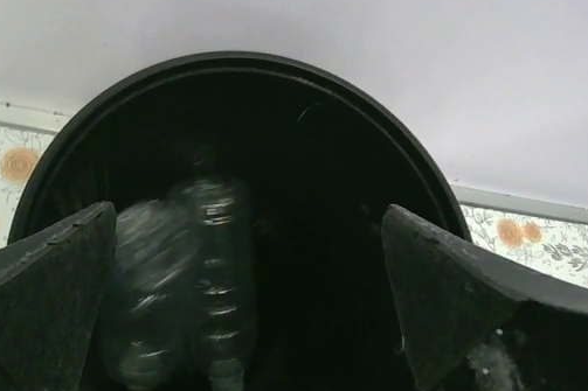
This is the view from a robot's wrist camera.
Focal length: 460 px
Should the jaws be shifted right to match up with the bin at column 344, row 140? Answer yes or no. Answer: yes
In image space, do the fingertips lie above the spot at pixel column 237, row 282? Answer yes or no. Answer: yes
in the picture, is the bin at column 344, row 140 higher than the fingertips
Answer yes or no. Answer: yes
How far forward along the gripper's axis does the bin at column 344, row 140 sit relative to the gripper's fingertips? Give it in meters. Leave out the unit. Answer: 0.121
